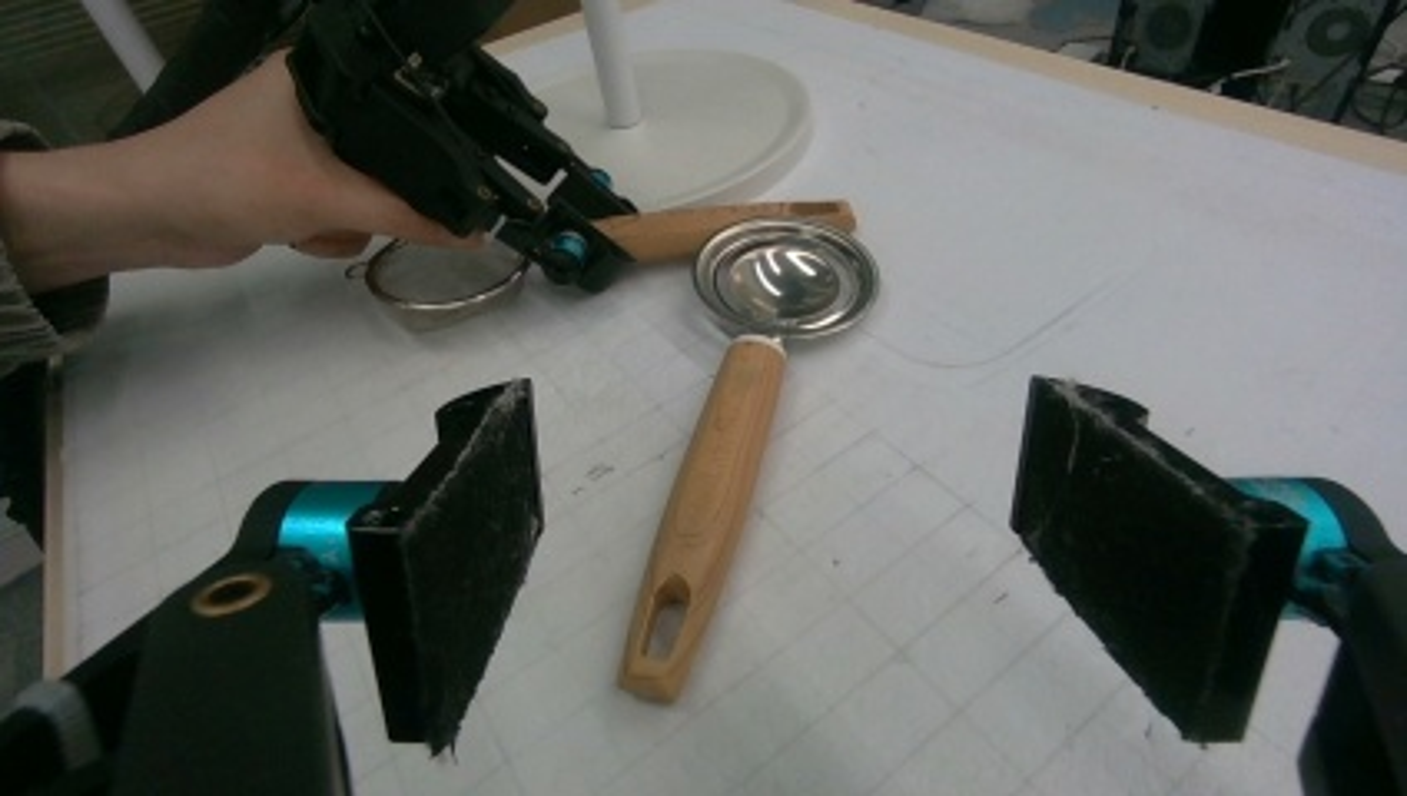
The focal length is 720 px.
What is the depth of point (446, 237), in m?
0.269
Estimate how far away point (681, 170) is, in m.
0.355
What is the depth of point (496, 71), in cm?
29.2
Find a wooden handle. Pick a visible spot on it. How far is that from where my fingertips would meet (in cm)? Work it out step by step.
Where the fingertips would meet: pixel (760, 451), depth ≈ 11.2 cm
Wooden handle: pixel (711, 499), depth ≈ 20.1 cm
Ahead = object depth − fingertip depth = 20.1 − 11.2 = 8.9 cm
Right of the fingertips ≈ -0.6 cm
Down from the fingertips ≈ 2.0 cm
Straight-line distance = √(ahead² + right² + down²) = √(8.9² + (-0.6)² + 2.0²) = 9.1 cm
